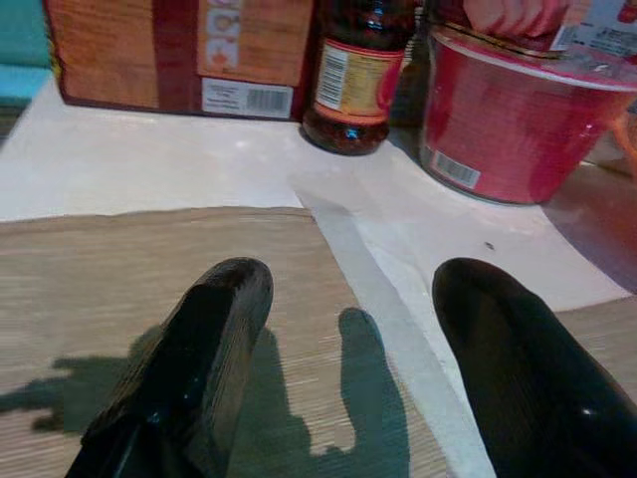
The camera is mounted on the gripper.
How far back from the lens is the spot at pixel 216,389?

2.5 inches

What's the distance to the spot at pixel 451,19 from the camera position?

10.3 inches

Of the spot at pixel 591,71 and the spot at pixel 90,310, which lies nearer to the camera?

the spot at pixel 90,310

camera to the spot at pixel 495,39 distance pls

9.4 inches

